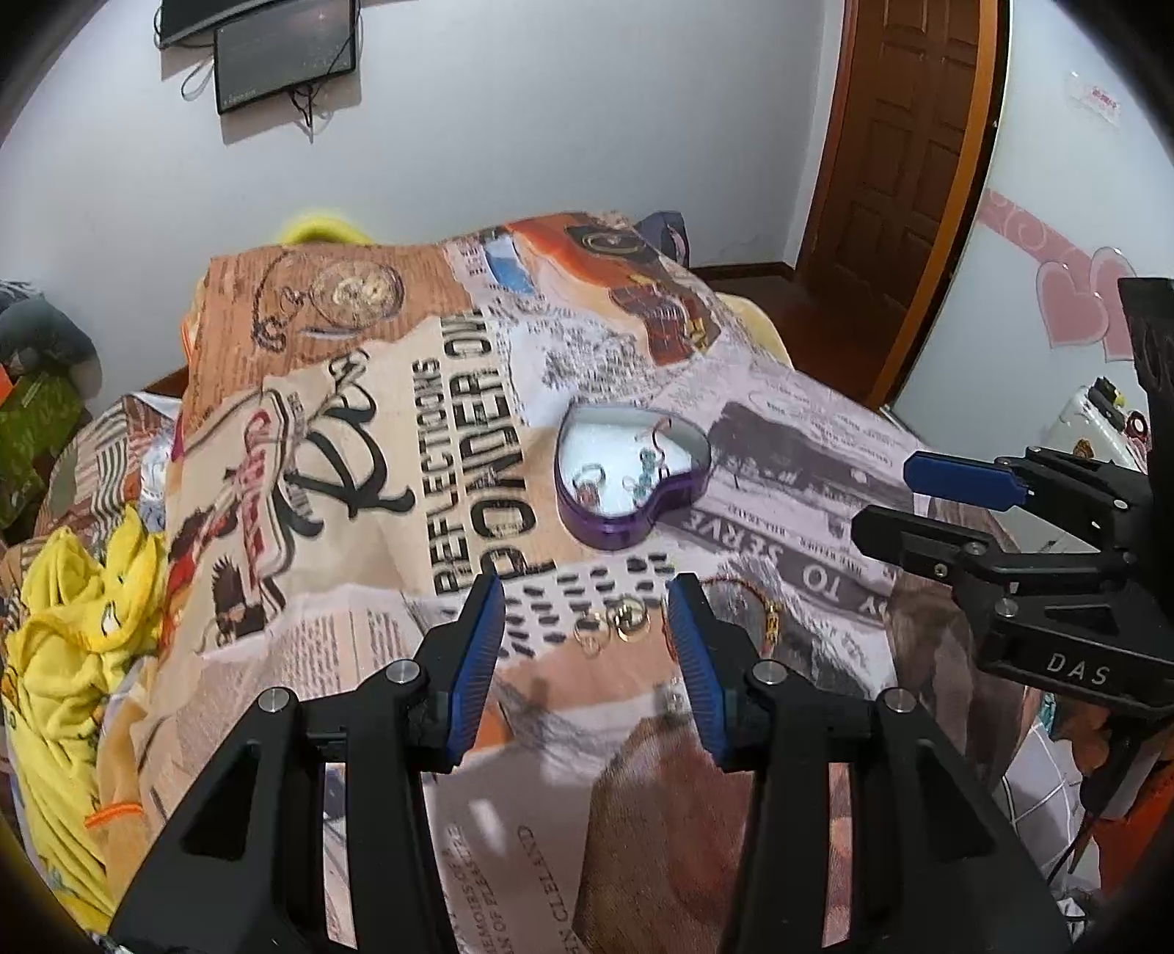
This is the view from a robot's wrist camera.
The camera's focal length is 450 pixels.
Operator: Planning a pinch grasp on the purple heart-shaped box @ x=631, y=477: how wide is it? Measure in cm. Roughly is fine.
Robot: 10cm
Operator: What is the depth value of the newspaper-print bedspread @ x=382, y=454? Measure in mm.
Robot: 296mm
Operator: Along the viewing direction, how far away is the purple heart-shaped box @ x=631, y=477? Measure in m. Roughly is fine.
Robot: 0.27m
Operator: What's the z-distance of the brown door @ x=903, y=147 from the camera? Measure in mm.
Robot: 1101mm
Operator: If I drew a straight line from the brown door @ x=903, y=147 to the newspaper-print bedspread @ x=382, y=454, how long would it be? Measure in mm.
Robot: 2074mm
